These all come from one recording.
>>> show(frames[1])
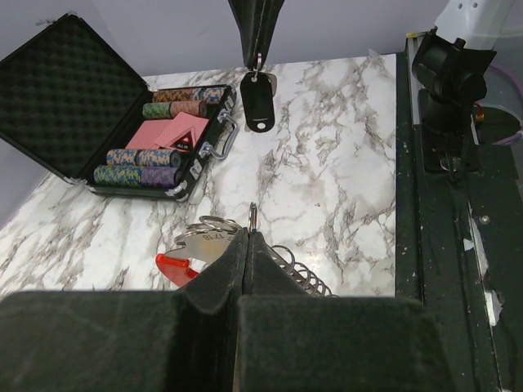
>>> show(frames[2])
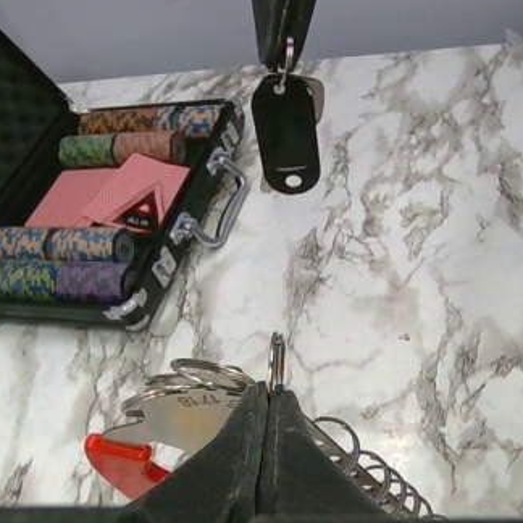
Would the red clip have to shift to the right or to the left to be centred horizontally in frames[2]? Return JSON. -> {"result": "right"}
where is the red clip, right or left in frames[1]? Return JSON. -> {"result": "left"}
